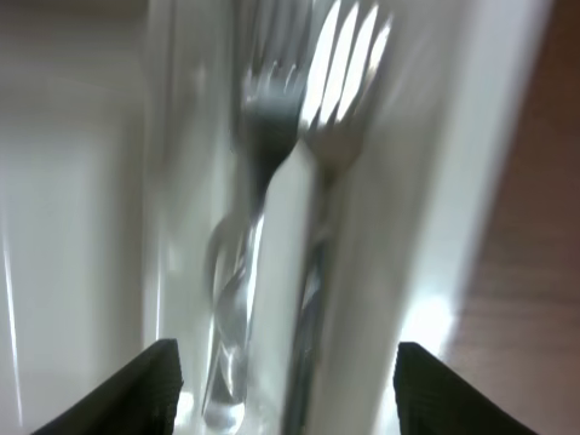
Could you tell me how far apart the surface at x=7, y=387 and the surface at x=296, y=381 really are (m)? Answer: ~0.128 meters
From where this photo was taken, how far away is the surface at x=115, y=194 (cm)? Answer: ~15.1 centimeters
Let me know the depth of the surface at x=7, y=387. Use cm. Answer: ~17.1 centimeters
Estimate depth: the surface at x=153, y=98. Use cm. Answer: ~14.2 centimeters
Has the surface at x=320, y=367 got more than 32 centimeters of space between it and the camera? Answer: no
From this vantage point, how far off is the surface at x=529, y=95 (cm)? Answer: ~15.6 centimeters
